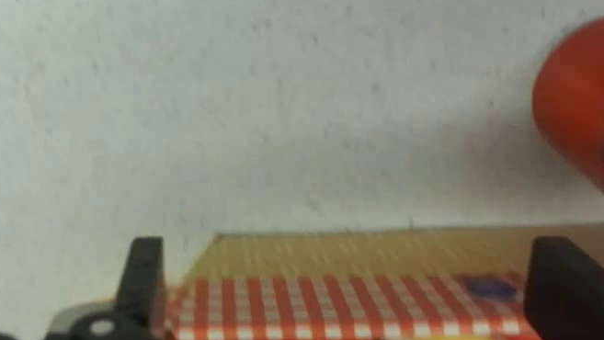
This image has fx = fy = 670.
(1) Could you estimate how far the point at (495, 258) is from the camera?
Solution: Approx. 0.318 m.
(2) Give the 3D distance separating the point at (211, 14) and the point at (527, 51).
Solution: Approx. 0.138 m.
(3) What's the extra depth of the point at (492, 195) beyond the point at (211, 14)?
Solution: Approx. 0.059 m.
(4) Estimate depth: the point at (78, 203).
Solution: Approx. 0.320 m.
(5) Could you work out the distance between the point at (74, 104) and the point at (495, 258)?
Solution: Approx. 0.203 m.
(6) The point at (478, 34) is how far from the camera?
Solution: Approx. 0.305 m.
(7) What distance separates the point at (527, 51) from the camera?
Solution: Approx. 0.311 m.
